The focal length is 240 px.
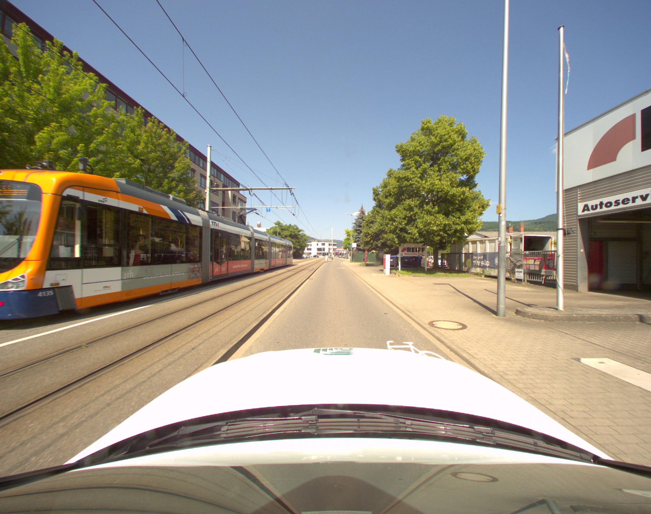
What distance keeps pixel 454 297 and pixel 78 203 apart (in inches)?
413

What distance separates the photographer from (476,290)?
10.2 meters

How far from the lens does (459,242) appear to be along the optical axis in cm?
1682

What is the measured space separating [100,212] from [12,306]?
2985 mm

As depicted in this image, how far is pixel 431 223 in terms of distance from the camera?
50.9 feet

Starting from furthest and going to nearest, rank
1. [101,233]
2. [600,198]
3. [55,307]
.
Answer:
[600,198] > [101,233] > [55,307]

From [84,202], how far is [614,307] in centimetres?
1260

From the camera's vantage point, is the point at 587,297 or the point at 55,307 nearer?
the point at 55,307

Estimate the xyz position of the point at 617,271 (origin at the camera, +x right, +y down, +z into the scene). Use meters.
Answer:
(12.67, 0.70, 10.71)

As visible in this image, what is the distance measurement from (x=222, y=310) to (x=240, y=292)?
2.93 metres

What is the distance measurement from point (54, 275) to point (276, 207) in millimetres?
15248

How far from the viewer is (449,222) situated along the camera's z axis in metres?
16.2

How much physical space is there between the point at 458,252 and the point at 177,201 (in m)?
19.8

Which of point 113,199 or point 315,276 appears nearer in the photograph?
point 113,199

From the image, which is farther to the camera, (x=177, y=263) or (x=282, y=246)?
(x=282, y=246)

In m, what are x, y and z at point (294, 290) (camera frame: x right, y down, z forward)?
(-1.52, 1.47, 10.39)

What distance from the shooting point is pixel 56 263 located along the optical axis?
4869mm

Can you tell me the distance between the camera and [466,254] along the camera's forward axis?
18.4 m

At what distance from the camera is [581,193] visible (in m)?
9.84

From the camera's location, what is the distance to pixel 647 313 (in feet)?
17.5

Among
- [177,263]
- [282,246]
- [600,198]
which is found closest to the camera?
[177,263]

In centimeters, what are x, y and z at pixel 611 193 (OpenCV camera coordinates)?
(1012, -220, 877)

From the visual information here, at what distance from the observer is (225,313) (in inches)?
227
